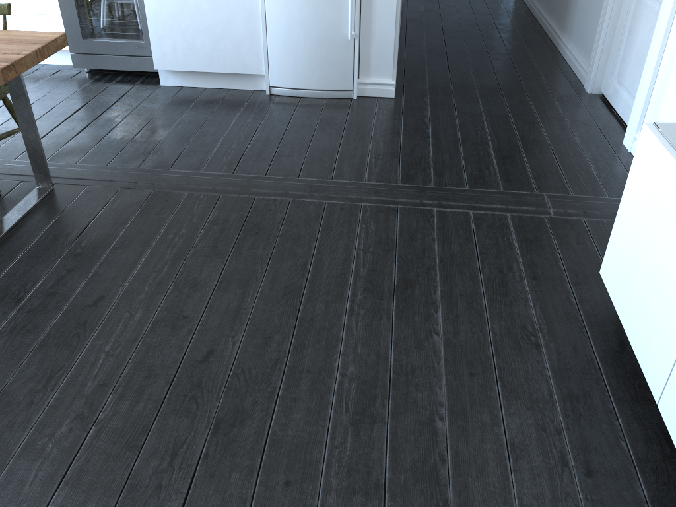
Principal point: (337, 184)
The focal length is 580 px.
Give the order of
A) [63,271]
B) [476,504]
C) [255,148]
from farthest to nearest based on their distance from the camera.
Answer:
[255,148], [63,271], [476,504]

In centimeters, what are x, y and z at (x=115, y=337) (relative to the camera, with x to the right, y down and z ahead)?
(-78, 53, 203)

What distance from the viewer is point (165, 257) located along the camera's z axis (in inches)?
95.6

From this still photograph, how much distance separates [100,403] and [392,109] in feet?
8.44

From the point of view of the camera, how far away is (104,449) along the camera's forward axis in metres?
1.65

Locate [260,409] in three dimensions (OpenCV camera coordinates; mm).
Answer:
(-237, 688, 1775)

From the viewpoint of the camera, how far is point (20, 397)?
181 cm

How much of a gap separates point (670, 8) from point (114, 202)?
2.90 metres

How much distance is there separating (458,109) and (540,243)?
1479mm

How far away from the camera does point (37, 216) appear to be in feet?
8.83

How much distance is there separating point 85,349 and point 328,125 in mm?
2013

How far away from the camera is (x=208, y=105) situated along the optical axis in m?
3.84

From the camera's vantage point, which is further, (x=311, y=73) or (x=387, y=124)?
(x=311, y=73)

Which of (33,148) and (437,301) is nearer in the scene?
(437,301)

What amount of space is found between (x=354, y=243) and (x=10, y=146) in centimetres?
213

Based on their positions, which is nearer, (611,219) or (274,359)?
(274,359)

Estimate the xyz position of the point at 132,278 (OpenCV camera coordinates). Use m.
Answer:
(-0.82, 0.38, 2.31)

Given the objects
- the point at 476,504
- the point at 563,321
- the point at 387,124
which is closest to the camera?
the point at 476,504

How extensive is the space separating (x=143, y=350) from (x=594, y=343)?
155 centimetres

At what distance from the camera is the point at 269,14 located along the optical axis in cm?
373

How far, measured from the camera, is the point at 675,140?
5.63 meters

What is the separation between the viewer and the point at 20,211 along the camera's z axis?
2697 millimetres

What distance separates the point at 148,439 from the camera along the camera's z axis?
1.68m
